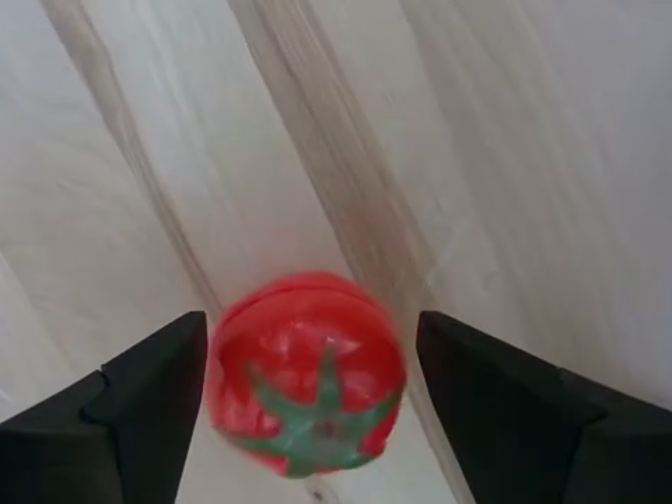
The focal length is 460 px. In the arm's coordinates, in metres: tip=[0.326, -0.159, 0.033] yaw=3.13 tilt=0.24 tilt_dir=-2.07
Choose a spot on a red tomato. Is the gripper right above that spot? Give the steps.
Red tomato: at (304, 370)
Spot straight below the gripper: (315, 333)
Gap right in the image ≈ -0.003 m
Gap up in the image ≈ -0.009 m
Image right, in the arm's axes = (cos(yaw), sin(yaw)) = (cos(3.13), sin(3.13)) = (-1.000, 0.012)
Image up, in the arm's axes = (-sin(yaw), cos(yaw)) = (-0.012, -1.000)
Move = gap right × image right + gap up × image up = -0.003 × (-1.000, 0.012) + (-0.009) × (-0.012, -1.000) = (0.003, 0.009) m
New position = tip + move = (0.326, -0.159) + (0.003, 0.009) = (0.329, -0.150) m
Distance to move = √(0.003² + 0.009²) = 0.009 m
Lined up (within 0.02 m)? 0.009 < 0.02, so yes
